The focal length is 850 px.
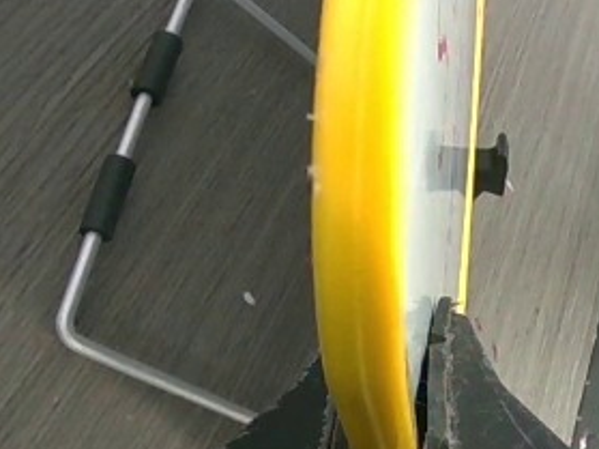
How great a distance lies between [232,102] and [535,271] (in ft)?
0.627

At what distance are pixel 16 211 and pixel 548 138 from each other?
1.018ft

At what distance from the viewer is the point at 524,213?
16.86 inches

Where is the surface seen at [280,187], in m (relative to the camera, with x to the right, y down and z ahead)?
(-0.006, -0.014, 0.320)

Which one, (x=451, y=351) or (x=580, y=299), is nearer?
(x=451, y=351)

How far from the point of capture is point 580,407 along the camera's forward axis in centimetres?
41.5

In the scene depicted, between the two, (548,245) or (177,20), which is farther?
(548,245)

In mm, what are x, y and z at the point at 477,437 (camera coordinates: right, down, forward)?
(19, 22, 87)

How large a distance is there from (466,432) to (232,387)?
0.201 m

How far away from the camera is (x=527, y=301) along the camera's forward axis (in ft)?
1.336

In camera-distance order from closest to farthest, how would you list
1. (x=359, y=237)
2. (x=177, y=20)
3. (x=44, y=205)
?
1. (x=359, y=237)
2. (x=44, y=205)
3. (x=177, y=20)

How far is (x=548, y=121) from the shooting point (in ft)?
1.542

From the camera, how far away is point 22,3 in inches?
10.69

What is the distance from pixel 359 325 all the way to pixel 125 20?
0.242 meters

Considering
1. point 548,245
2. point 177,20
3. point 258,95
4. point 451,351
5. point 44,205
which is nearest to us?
point 451,351

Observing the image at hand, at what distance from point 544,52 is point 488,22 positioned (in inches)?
2.12

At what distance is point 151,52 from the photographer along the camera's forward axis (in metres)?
0.294

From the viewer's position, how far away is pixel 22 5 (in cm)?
27.1

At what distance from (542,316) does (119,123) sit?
0.235 meters

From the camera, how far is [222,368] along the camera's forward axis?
0.282m

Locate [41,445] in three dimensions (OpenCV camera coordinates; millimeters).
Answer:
(-69, 60, 238)

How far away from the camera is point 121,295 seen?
0.871 feet
